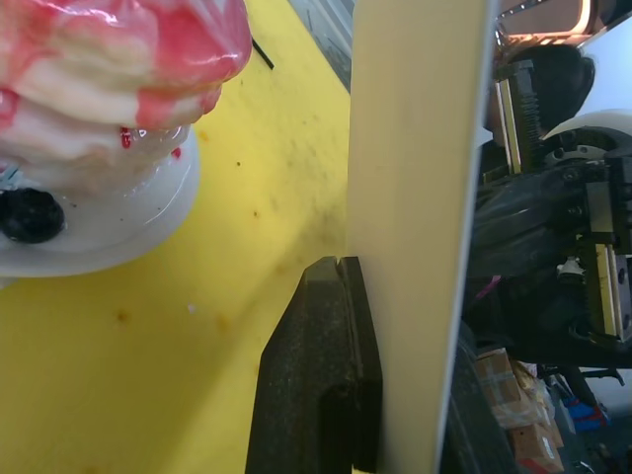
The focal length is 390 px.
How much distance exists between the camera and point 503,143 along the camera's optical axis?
17.9 centimetres

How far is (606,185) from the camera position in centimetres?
14.5

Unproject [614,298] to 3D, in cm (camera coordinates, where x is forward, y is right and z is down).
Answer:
(14.9, 11.6, 2.4)

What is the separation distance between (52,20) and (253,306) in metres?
0.120

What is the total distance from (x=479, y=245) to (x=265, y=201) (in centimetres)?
11.1

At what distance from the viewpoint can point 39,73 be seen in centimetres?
7.6

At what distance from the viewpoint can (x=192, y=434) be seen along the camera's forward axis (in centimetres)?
12.0

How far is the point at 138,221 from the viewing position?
0.125 metres

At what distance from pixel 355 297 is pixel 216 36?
0.075 metres

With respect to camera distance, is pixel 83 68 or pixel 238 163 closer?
pixel 83 68

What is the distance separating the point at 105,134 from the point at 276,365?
7.4 centimetres

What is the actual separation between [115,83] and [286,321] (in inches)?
2.51

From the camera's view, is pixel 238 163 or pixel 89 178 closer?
pixel 89 178

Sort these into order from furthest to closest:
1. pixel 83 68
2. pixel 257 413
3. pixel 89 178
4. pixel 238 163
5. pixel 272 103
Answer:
pixel 272 103 → pixel 238 163 → pixel 89 178 → pixel 83 68 → pixel 257 413

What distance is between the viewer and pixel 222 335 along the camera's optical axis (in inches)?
5.78

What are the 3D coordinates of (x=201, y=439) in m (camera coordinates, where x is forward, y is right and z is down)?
(0.122, -0.037, 0.064)

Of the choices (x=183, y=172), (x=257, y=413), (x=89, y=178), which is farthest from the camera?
(x=183, y=172)

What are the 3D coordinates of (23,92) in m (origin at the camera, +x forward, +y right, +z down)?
(0.079, -0.061, -0.030)

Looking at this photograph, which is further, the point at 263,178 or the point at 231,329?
the point at 263,178

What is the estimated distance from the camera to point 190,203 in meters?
0.146

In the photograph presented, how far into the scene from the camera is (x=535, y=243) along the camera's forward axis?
146 mm

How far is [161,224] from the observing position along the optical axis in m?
0.132

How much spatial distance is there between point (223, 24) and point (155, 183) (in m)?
0.061
